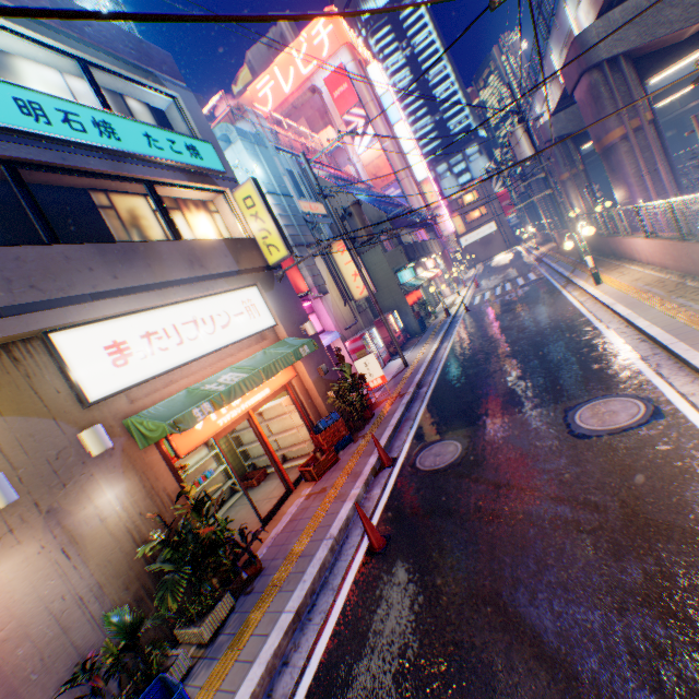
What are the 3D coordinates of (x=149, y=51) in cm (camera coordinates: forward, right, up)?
(989, -567, 842)

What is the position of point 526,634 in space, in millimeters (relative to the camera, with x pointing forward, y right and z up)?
(3543, 1799, -2884)

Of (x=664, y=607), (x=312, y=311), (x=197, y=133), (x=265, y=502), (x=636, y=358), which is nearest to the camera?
(x=664, y=607)

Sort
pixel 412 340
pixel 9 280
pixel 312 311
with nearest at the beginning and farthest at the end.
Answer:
pixel 9 280 → pixel 312 311 → pixel 412 340

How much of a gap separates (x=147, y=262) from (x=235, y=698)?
7.40 metres

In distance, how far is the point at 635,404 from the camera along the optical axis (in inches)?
239

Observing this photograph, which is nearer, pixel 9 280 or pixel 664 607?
pixel 664 607

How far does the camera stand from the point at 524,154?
1783 cm

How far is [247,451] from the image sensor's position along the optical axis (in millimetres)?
11859

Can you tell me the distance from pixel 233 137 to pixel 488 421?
1526 centimetres

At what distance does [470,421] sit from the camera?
27.5 ft

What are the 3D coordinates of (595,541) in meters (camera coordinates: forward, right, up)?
(4.11, 2.90, -2.25)

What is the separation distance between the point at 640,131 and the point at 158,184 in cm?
1925

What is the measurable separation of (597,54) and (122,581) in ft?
74.8

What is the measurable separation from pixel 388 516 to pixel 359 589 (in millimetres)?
1498

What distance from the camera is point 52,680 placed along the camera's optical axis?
438 centimetres

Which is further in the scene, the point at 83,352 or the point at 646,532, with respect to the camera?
the point at 83,352

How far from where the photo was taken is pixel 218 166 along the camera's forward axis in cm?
1057

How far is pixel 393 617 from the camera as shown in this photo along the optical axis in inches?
175

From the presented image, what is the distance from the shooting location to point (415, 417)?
10195 millimetres

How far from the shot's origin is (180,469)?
20.9ft

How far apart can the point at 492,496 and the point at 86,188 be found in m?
10.1

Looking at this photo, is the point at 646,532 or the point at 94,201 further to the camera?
the point at 94,201
